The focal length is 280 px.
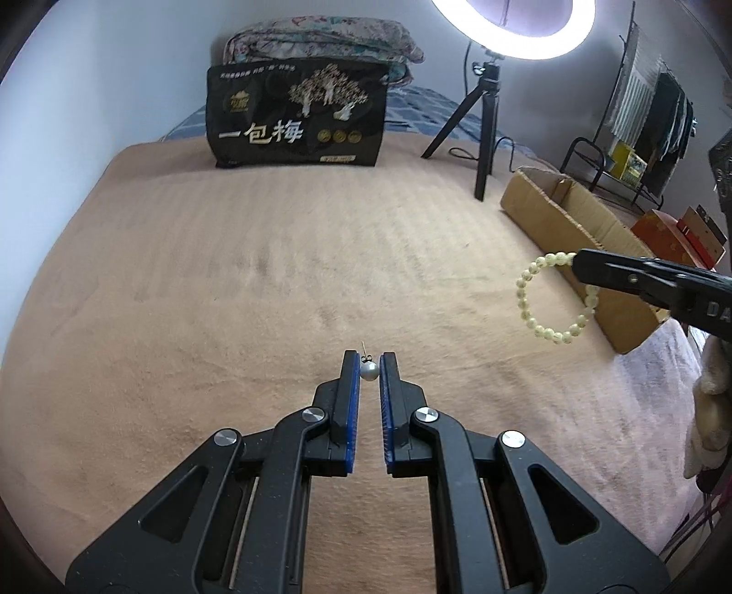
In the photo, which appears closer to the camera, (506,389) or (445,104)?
(506,389)

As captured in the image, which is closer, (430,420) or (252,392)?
(430,420)

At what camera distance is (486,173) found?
1.141ft

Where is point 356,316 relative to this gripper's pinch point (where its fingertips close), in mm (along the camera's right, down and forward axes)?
(-7, -16, 68)

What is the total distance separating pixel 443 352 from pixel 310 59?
347mm

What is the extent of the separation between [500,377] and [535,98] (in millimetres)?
2084

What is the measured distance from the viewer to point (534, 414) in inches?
6.27

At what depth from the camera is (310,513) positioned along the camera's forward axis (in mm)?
111

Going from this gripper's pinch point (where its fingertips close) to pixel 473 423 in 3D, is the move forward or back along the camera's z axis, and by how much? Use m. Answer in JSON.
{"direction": "forward", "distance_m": 0.023}

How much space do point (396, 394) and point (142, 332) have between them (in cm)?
18.8

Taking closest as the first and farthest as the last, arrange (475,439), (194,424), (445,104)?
(475,439), (194,424), (445,104)

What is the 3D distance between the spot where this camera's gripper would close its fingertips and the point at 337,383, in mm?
33

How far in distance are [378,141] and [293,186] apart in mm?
133

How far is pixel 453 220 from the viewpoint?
30.0 cm

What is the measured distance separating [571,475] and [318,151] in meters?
0.43

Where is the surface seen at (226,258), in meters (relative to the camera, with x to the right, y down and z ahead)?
(-0.118, -0.026, 0.217)

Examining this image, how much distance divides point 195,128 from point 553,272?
29.77 inches

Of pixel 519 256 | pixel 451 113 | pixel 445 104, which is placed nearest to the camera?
pixel 519 256

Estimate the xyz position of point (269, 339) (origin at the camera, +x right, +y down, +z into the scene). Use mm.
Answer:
(-64, 33, 176)

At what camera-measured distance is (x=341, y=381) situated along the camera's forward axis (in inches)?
3.84

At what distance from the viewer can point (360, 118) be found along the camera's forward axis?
31.5cm

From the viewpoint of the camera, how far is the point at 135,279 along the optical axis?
186 mm

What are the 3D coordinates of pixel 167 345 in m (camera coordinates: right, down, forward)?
(-0.138, 0.039, 0.157)

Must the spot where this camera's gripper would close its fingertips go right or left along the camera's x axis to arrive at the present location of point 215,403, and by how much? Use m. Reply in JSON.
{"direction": "left", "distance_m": 0.090}

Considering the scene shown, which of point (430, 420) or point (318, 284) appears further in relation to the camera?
point (318, 284)

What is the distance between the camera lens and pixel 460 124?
2.338 ft

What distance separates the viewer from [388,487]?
126 mm
